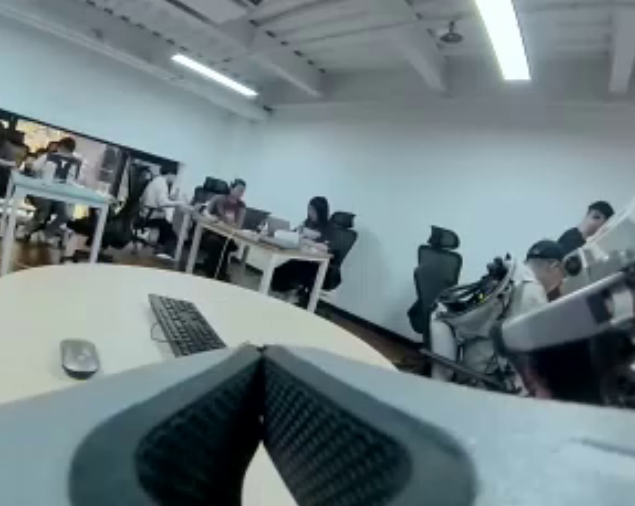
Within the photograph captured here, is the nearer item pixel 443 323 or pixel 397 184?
pixel 443 323

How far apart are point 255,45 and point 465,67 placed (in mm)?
2308

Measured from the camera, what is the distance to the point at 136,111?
159.23 inches

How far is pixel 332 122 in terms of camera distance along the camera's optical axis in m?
4.198

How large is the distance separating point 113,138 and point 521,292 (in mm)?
4855

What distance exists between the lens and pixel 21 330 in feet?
1.514

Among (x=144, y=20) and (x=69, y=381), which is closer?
(x=69, y=381)

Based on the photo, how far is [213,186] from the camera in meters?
3.913

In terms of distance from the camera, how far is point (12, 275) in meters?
0.616

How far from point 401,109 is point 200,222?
2.584m

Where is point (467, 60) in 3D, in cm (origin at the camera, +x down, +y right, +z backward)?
(-193.3, 165.1, -305.5)

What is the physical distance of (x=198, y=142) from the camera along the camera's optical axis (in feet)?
16.338

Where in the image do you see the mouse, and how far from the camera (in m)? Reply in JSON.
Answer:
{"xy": [80, 359], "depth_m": 0.464}

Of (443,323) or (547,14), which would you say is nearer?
(443,323)

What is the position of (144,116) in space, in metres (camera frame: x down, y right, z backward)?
(-1.965, -2.507, -4.167)

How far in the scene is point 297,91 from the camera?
4518 millimetres

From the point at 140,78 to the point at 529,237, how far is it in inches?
202.59

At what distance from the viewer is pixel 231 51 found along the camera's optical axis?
12.633 feet

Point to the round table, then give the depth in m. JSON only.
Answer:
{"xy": [25, 319], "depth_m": 0.497}
